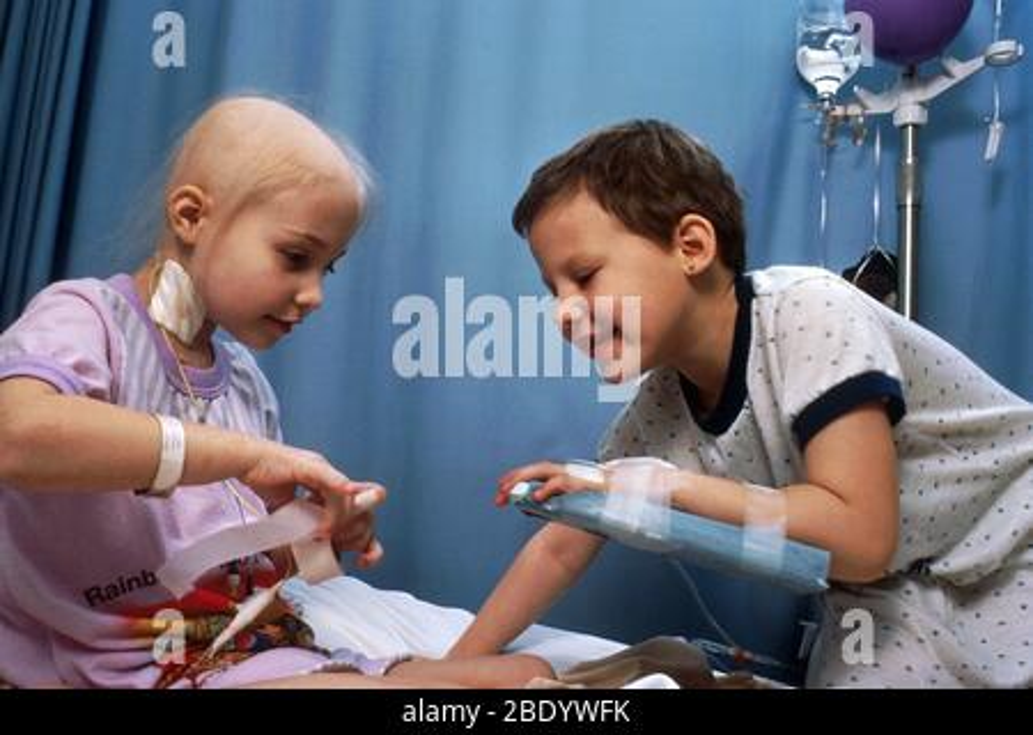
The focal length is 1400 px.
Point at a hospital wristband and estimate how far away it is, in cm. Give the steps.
Position in the image: (168, 458)
Edge pixels: (164, 497), (175, 419)
Apparent size = √((175 − 164)² + (497 − 419)²) = 79 px
True size ≈ 5.4 cm
Distance from the camera = focal length × true size ÷ apparent size = 1400 × 5.4 ÷ 79 = 95.7 cm
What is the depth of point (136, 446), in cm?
95.1
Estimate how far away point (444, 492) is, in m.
1.141
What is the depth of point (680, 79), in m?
1.205
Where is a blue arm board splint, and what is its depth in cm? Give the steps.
Position in the image: (689, 540)
Edge pixels: (510, 494), (827, 575)
Apparent size = √((827 − 510)² + (575 − 494)²) = 327 px
True size ≈ 23.5 cm
Distance from the camera = focal length × true size ÷ apparent size = 1400 × 23.5 ÷ 327 = 100.6 cm
